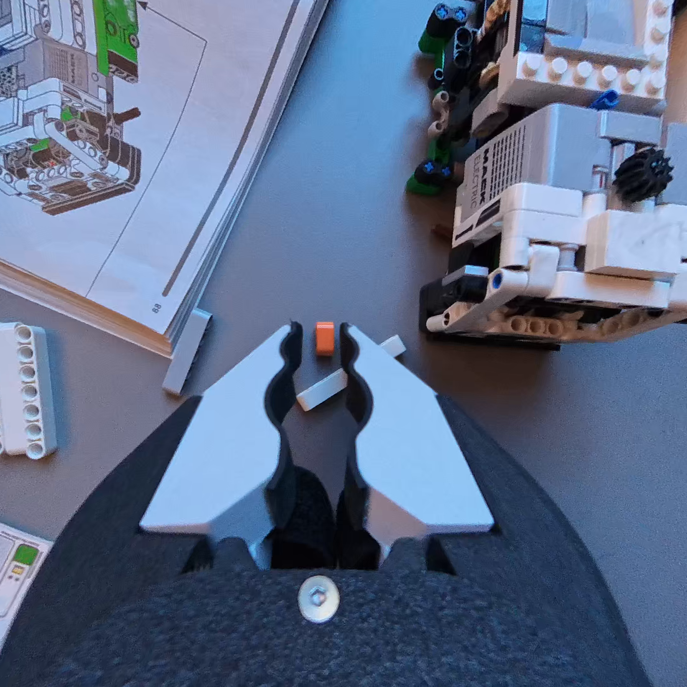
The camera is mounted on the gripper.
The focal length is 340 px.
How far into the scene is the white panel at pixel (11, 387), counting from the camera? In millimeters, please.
about 128 mm
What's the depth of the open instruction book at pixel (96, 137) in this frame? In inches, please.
about 5.5 in
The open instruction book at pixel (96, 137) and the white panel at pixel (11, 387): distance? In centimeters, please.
about 10.9 cm
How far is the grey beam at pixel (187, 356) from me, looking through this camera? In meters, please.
about 0.141 m
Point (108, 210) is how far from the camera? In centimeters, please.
about 14.0 cm
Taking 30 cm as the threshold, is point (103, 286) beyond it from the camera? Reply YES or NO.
NO
